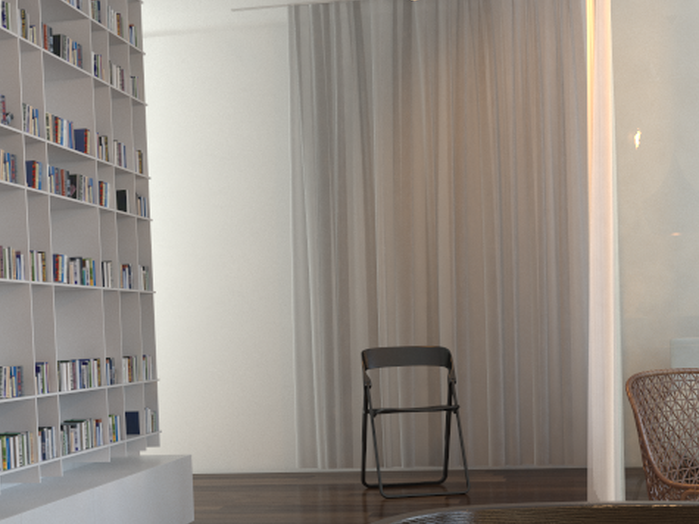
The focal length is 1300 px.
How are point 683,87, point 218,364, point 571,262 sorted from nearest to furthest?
point 683,87
point 571,262
point 218,364

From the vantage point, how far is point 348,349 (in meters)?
7.67

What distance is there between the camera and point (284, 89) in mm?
8164

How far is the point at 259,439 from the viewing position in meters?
8.08

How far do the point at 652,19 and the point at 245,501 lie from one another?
131 inches

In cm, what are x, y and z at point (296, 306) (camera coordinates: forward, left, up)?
(774, 32, -27)

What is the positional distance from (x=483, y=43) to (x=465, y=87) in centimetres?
26

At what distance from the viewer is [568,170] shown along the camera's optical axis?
754cm

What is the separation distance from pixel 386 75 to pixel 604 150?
2.55m

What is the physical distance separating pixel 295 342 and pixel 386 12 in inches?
78.0

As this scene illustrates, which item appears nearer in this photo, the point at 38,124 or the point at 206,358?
the point at 38,124

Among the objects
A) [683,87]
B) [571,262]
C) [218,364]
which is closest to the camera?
[683,87]

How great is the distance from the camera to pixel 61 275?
15.8 ft

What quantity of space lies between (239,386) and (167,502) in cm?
266

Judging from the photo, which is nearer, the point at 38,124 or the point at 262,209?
the point at 38,124

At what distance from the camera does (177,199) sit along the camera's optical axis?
8240mm

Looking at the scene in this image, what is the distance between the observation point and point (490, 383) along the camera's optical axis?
750 centimetres

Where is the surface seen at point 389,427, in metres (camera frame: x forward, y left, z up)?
(7.61, -0.23, -0.97)

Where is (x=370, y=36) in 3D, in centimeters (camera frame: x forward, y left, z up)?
(777, -11, 130)

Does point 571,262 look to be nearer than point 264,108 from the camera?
Yes

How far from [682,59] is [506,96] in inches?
119

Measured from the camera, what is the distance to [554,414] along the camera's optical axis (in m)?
7.48

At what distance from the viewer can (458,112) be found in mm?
7628
